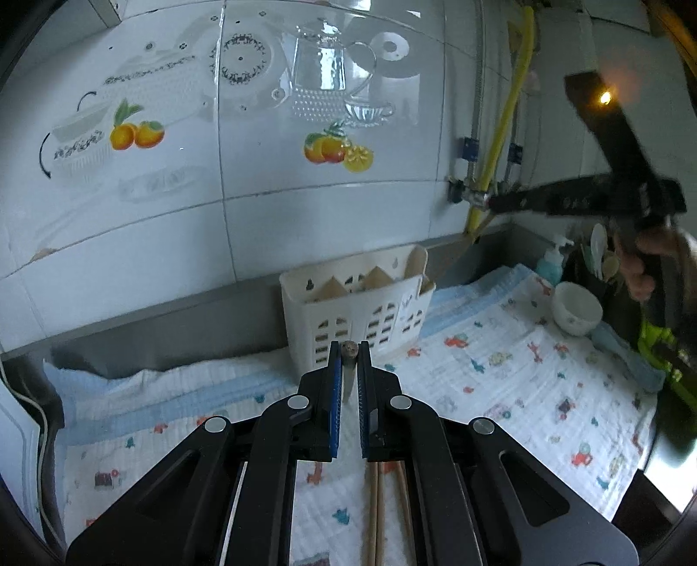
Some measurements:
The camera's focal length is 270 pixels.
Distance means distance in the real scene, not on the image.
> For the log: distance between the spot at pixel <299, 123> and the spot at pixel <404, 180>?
about 18.3 cm
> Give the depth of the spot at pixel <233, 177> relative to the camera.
about 26.1 cm
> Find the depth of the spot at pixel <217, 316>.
about 30.6 cm
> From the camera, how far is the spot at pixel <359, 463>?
about 23.6 cm
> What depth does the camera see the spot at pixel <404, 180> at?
about 38.2 cm
